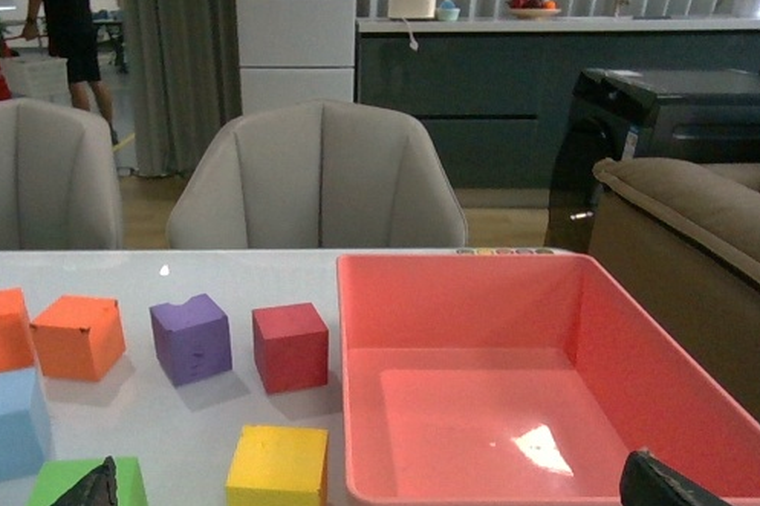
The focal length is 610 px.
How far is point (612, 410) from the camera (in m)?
0.516
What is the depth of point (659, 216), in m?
1.361
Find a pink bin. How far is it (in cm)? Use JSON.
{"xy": [509, 378], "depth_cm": 58.1}
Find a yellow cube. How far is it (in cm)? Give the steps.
Location: (279, 473)
Edges: (226, 490), (326, 493)
Size in pixels = √((326 - 226)² + (493 - 490)²) = 100 px
Physical size ≈ 6.2 cm
Distance = focal length × physical size / size in pixels = 610 × 6.2 / 100 = 37.8 cm
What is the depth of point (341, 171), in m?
1.046
